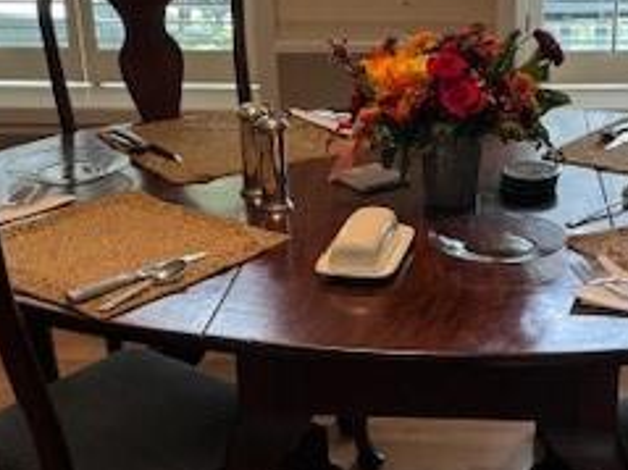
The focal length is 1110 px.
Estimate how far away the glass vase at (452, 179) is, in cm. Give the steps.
Edges: (452, 131), (452, 217)
True span across the view ~ 13.5 cm
Span in the image = 217 - 131 = 86 px
Depth = focal length * true span / span in the image = 1110 * 13.5 / 86 = 174.2 cm
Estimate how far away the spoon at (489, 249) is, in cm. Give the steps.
Edges: (435, 247), (535, 248)
True span across the view ~ 14.8 cm
Span in the image = sqrt((535 - 435)**2 + (248 - 247)**2) = 100 px
Depth = focal length * true span / span in the image = 1110 * 14.8 / 100 = 164.3 cm
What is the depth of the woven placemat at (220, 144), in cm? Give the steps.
Edges: (138, 165), (327, 131)
True span across the view ~ 36.2 cm
Span in the image = sqrt((327 - 138)**2 + (165 - 131)**2) = 192 px
Depth = focal length * true span / span in the image = 1110 * 36.2 / 192 = 209.3 cm
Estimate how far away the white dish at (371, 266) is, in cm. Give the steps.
Edges: (315, 273), (414, 239)
True span across the view ~ 14.6 cm
Span in the image = sqrt((414 - 315)**2 + (273 - 239)**2) = 105 px
Depth = focal length * true span / span in the image = 1110 * 14.6 / 105 = 154.3 cm
